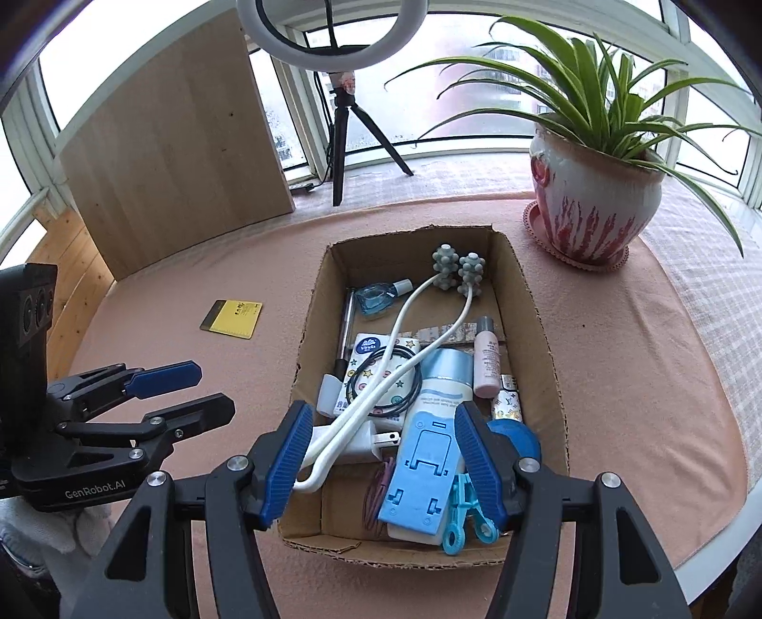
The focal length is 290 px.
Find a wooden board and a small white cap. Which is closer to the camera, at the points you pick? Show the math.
Wooden board: at (176, 157), depth: about 35.2 cm
Small white cap: at (329, 393), depth: about 21.5 cm
Comparison: 21.5 < 35.2
Closer to the camera: small white cap
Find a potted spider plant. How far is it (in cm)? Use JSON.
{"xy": [596, 210], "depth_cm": 19.9}
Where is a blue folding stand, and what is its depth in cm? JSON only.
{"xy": [419, 472], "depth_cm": 16.1}
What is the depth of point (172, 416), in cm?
12.3
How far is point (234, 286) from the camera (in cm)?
36.7
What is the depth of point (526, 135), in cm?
46.3
